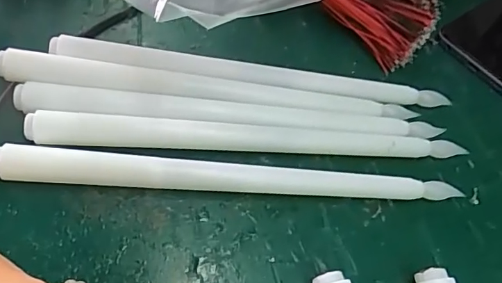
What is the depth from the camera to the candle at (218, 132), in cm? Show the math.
Edges: (24, 126), (464, 149)
Physical size across the view ≈ 25.9 cm
Apparent size = √((464 − 24)² + (149 − 126)²) = 441 px
Focal length ≈ 460 px
Depth = focal length × physical size / apparent size = 460 × 25.9 / 441 = 27.0 cm
